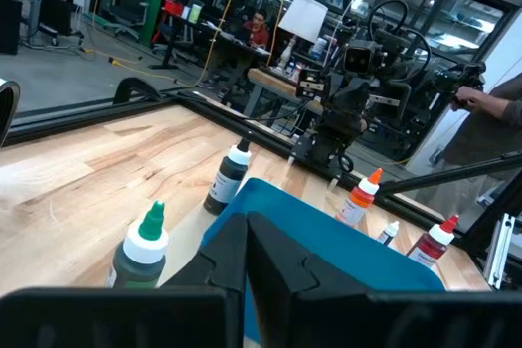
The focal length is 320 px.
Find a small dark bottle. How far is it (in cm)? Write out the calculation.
Position in the image: (234, 165)
Endpoints: (212, 213), (246, 139)
Apparent span = sqrt((246 - 212)**2 + (213 - 139)**2) = 81 px
True span ~ 11.1 cm
Distance = focal length * true span / apparent span = 320 * 11.1 / 81 = 43.9 cm
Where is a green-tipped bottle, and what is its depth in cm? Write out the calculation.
Position in the image: (139, 257)
Endpoints: (124, 240), (164, 252)
Apparent span = sqrt((164 - 124)**2 + (252 - 240)**2) = 42 px
True span ~ 2.7 cm
Distance = focal length * true span / apparent span = 320 * 2.7 / 42 = 20.6 cm
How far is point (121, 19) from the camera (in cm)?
451.3
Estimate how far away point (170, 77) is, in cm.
414.8
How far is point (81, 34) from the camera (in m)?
3.958
